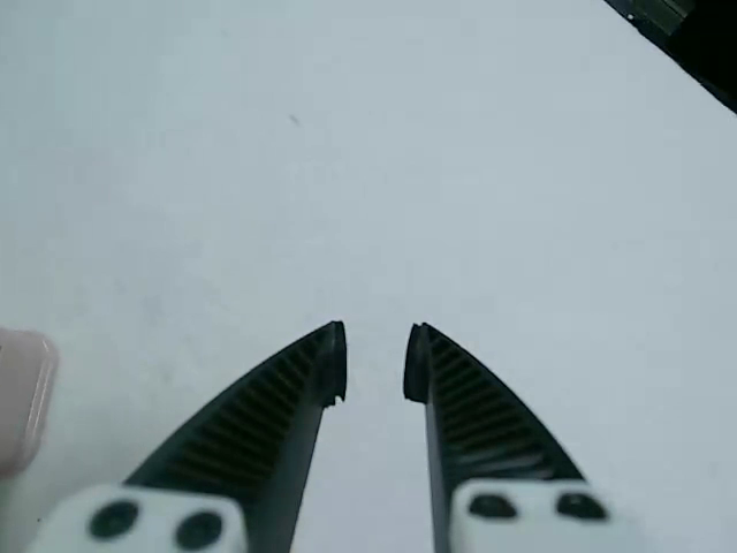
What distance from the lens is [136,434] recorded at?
267mm

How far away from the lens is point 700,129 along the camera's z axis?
37.2 cm

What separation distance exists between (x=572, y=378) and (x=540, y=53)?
0.24 metres

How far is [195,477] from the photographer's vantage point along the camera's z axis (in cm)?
8.5

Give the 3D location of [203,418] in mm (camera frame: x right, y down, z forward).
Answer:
(-33, 27, 99)

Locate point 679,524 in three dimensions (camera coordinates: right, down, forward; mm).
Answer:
(157, 130, 271)

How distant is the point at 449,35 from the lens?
0.39 meters

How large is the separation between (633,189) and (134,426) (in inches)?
13.19

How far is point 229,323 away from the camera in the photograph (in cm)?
29.2

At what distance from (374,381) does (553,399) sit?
10.0 cm

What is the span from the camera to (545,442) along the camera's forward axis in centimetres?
9.4

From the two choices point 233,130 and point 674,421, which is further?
point 233,130

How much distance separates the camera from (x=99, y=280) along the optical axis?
29.5cm

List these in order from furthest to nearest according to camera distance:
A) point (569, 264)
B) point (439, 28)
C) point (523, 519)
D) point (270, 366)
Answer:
point (439, 28), point (569, 264), point (270, 366), point (523, 519)

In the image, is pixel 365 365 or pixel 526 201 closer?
pixel 365 365

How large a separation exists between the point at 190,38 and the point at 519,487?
14.84 inches

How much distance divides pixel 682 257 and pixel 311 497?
0.27 metres

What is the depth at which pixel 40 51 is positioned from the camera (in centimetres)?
34.8

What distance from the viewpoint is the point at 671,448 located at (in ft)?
0.94

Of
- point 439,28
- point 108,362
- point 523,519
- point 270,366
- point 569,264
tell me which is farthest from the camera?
point 439,28

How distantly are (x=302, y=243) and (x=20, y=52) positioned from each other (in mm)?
237

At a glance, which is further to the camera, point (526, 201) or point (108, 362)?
point (526, 201)

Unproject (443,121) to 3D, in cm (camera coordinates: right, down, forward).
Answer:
(4.4, -10.6, 35.6)
